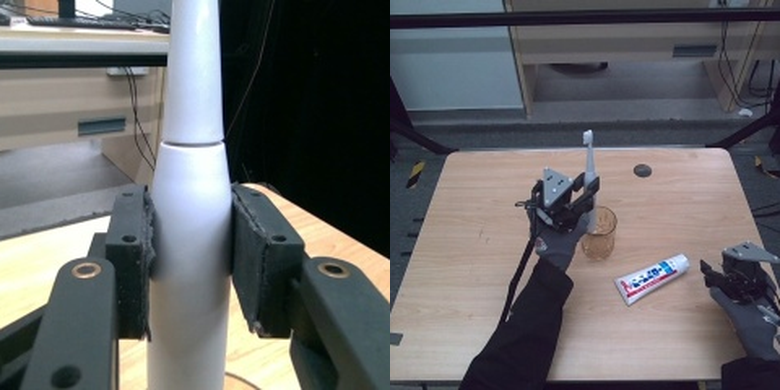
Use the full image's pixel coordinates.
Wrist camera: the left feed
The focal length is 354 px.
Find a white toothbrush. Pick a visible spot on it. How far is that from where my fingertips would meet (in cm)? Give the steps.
Where the fingertips would meet: pixel (181, 218), depth ≈ 11.4 cm
White toothbrush: pixel (192, 244), depth ≈ 9.3 cm
Ahead = object depth − fingertip depth = 9.3 − 11.4 = -2.1 cm
Right of the fingertips ≈ 0.1 cm
Down from the fingertips ≈ 0.6 cm
Total distance = √(ahead² + right² + down²) = √((-2.1)² + 0.1² + 0.6²) = 2.2 cm
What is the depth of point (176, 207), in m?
0.093
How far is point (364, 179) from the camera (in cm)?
107.3
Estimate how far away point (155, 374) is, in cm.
11.7
